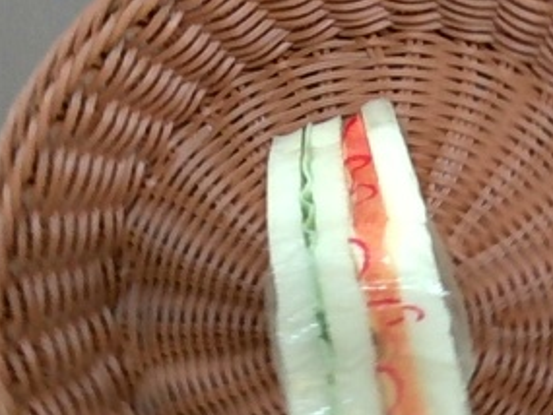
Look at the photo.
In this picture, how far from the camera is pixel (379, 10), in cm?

27.6cm

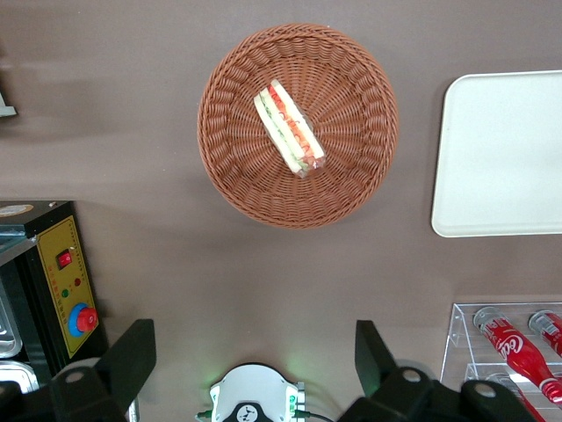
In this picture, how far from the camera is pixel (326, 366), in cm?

71.4cm

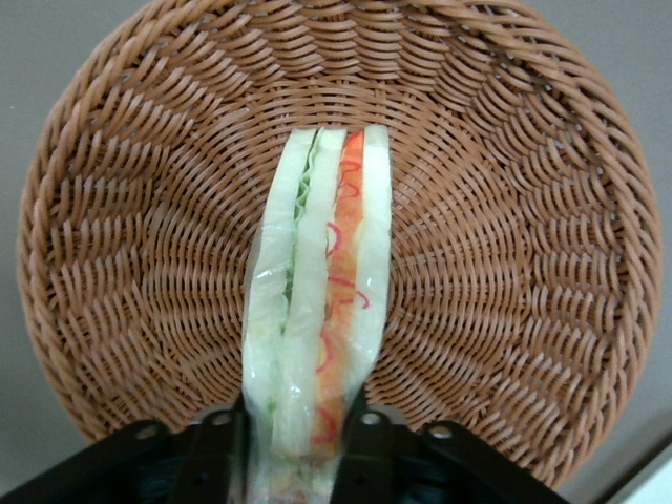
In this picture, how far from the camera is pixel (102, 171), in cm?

19.3cm

